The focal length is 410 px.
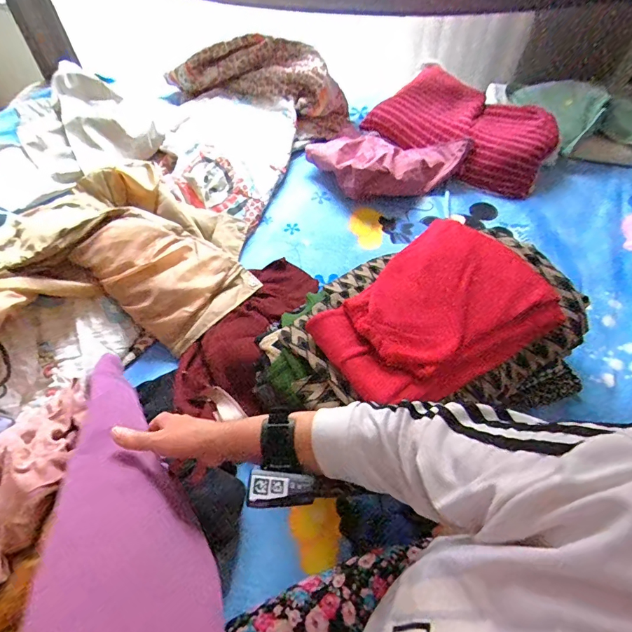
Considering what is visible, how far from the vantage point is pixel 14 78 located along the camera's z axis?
1.794 m

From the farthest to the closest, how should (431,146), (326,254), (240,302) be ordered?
(431,146) > (326,254) > (240,302)

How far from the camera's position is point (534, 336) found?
2.008 ft

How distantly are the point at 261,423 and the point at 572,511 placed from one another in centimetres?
30.3

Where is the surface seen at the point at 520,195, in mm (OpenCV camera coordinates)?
(491, -288, 978)

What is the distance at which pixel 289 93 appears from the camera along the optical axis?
1.062 metres

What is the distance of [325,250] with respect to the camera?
0.909 m

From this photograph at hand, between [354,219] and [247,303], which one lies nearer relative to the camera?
[247,303]

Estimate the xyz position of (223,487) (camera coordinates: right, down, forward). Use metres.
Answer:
(-0.135, 0.250, 0.596)

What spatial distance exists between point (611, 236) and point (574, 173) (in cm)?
17.0

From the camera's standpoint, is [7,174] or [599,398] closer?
[599,398]

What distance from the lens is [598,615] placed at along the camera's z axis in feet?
0.606

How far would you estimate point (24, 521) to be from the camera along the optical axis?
48.8cm

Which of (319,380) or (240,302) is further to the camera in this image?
(240,302)

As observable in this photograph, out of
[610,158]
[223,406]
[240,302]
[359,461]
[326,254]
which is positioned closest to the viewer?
[359,461]

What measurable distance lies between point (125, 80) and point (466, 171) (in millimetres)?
1067

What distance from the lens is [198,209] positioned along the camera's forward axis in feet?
2.895

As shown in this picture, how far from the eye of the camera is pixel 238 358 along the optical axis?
70.5cm

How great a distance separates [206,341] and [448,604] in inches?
22.31

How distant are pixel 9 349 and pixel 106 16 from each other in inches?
41.77

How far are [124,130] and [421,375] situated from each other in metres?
0.925

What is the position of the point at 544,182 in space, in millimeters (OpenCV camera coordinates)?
(537, -314, 960)

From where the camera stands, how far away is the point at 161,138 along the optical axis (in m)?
1.024
